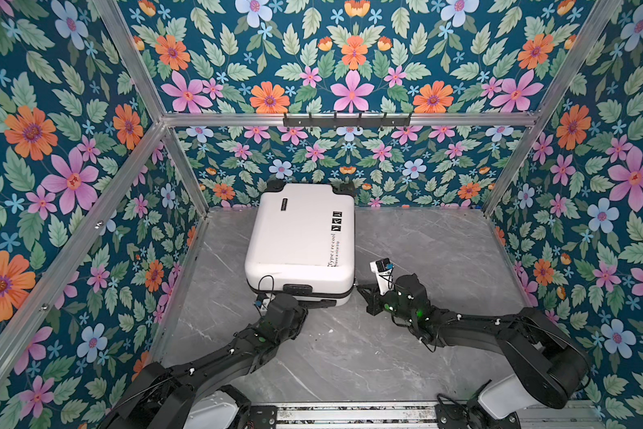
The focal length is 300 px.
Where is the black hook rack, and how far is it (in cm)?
(309, 122), 93.6 cm
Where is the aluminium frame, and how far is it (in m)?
(0, 346), 0.492 m
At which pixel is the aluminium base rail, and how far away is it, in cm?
(298, 421), 76.3 cm
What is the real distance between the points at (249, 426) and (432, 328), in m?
0.508
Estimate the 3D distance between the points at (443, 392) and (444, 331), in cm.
28.5
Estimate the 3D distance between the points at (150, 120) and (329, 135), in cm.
55.8
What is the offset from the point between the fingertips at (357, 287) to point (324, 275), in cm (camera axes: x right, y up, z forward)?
-9.5, 4.4, -7.9
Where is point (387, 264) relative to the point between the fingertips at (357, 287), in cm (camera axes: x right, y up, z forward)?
7.0, 7.5, -10.3
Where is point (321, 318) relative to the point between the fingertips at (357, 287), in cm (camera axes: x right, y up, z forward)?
-10.6, -10.8, 5.5
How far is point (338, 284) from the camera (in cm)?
81.6
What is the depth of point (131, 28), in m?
0.764
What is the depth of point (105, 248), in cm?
75.2
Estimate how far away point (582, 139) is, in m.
0.799
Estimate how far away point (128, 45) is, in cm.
77.5
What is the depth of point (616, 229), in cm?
72.0
